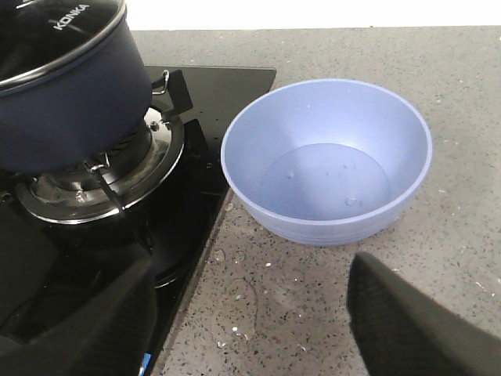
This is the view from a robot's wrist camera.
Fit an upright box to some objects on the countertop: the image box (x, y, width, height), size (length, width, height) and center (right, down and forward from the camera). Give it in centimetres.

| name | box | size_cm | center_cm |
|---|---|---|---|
| light blue bowl | [222, 79, 210, 166] | [14.6, 14.2, 7.4] | [5.7, -1.1, 30.1] |

